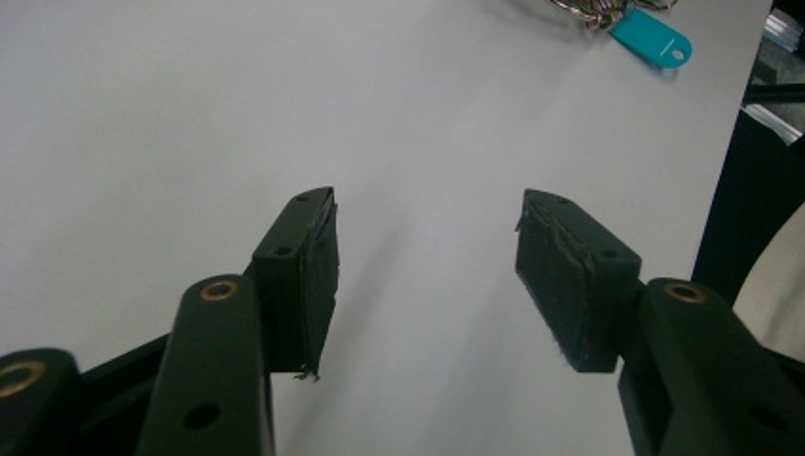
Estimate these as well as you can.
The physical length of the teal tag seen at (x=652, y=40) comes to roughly 0.043 meters.
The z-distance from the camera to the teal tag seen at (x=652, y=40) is 0.227 meters.
